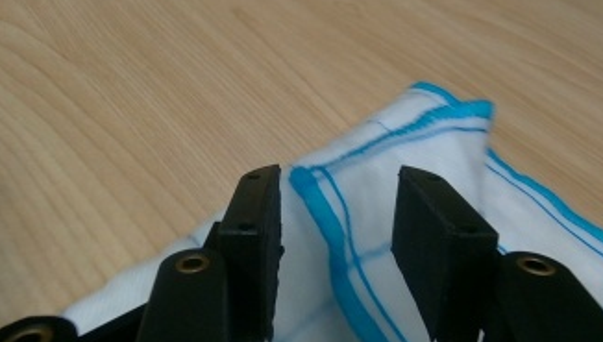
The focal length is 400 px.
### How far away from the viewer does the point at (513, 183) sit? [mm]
roughly 181 mm

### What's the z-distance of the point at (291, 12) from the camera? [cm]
roughly 24.1 cm

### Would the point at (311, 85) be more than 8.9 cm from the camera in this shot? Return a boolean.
true

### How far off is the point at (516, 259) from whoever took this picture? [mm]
roughly 63 mm

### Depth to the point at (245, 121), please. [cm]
roughly 18.8 cm

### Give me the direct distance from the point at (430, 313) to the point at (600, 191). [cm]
roughly 16.3 cm

